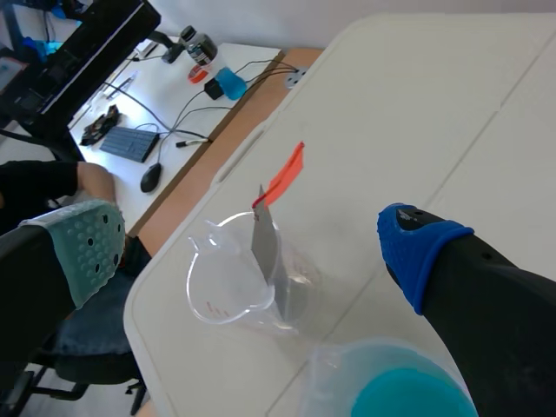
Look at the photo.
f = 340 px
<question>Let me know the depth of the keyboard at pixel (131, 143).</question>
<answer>The depth of the keyboard at pixel (131, 143) is 122.9 centimeters.</answer>
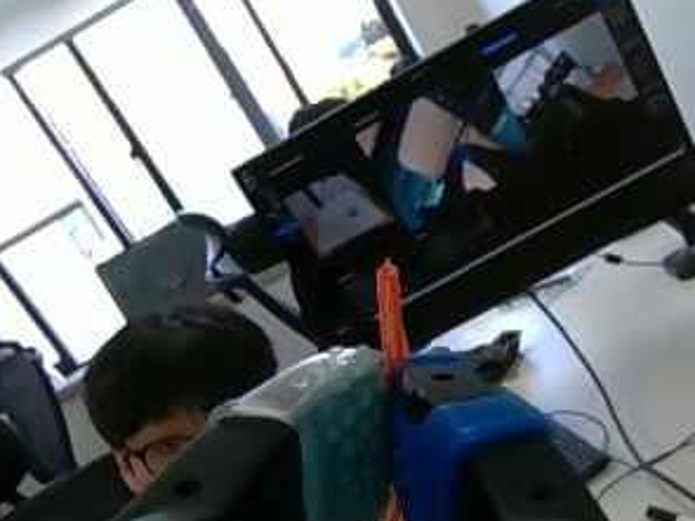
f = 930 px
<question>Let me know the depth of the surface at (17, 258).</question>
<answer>The depth of the surface at (17, 258) is 354.9 centimeters.</answer>
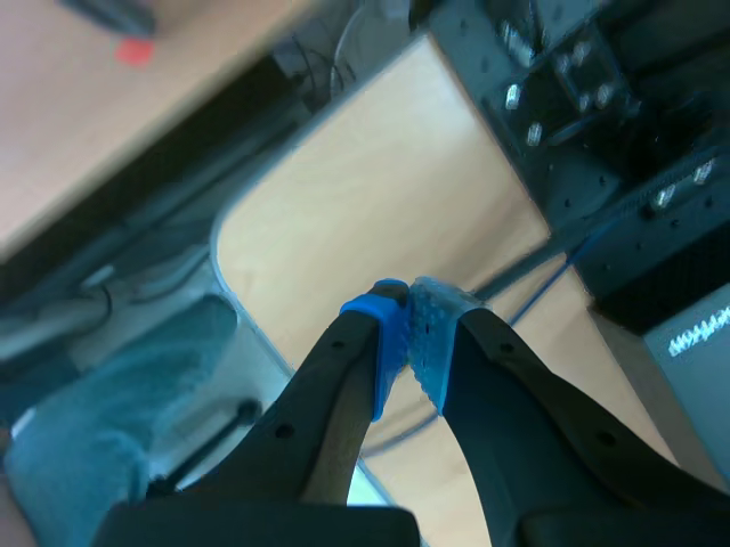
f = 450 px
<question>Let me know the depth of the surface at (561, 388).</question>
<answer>The depth of the surface at (561, 388) is 8.0 centimeters.</answer>
